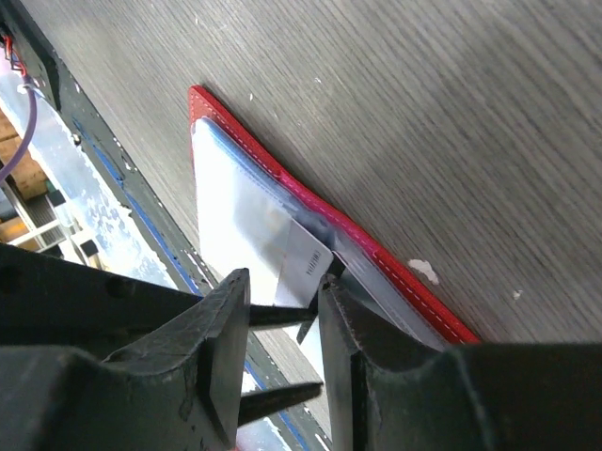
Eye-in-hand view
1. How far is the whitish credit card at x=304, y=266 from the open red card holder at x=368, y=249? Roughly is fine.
31 mm
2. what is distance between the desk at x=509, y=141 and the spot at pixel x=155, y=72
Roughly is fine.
165 mm
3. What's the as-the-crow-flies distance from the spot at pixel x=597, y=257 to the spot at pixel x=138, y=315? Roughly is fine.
127 mm
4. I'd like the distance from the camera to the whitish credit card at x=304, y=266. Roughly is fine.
156 mm
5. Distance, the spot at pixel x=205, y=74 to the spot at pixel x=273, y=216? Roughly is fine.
62 mm
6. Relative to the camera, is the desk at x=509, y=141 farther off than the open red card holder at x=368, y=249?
No
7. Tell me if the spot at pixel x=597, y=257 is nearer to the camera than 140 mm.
Yes
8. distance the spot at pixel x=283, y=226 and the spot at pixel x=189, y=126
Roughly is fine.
79 mm
